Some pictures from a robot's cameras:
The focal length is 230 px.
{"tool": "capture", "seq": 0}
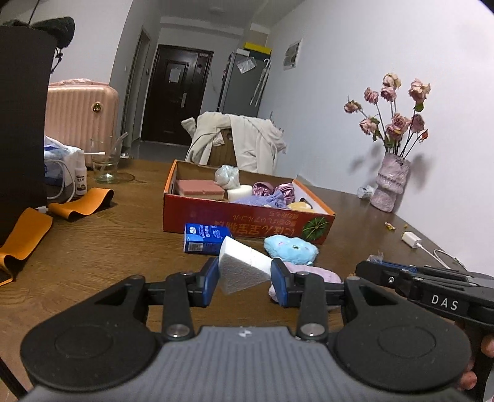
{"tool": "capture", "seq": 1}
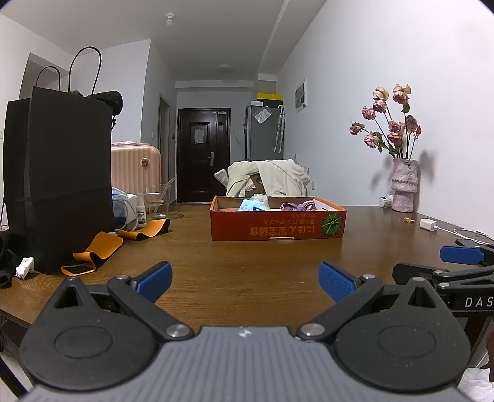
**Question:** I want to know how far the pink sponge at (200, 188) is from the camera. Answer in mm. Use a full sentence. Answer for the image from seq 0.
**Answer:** From the look of it, the pink sponge at (200, 188) is 512 mm from the camera.

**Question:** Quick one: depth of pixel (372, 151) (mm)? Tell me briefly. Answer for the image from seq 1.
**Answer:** Pixel (372, 151) has a depth from the camera of 1234 mm.

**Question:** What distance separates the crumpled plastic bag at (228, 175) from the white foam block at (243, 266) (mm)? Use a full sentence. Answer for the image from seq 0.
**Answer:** The distance of the crumpled plastic bag at (228, 175) from the white foam block at (243, 266) is about 412 mm.

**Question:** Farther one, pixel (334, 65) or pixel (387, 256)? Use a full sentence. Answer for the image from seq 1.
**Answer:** Measured from the camera, the farther of pixel (334, 65) and pixel (387, 256) is pixel (334, 65).

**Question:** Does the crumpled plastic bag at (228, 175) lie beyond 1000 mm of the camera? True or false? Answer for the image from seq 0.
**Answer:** false

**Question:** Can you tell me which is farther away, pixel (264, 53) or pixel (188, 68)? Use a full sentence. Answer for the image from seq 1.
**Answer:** Checking pixel (264, 53) against pixel (188, 68), the farther from the camera turns out to be pixel (188, 68).

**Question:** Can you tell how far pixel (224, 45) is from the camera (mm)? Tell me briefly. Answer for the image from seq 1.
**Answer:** Pixel (224, 45) has a depth from the camera of 2805 mm.

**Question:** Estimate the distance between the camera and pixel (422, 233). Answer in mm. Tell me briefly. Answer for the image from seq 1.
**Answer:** The depth at pixel (422, 233) is 551 mm.

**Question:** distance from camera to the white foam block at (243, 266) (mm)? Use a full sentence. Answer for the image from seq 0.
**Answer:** The white foam block at (243, 266) lies at roughly 147 mm from the camera.

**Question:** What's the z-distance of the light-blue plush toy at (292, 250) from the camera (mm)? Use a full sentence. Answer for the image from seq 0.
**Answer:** Relative to the camera, the light-blue plush toy at (292, 250) sits at a depth of 347 mm.

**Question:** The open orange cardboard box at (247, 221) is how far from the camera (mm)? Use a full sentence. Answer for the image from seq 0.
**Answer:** The open orange cardboard box at (247, 221) lies at roughly 398 mm from the camera.

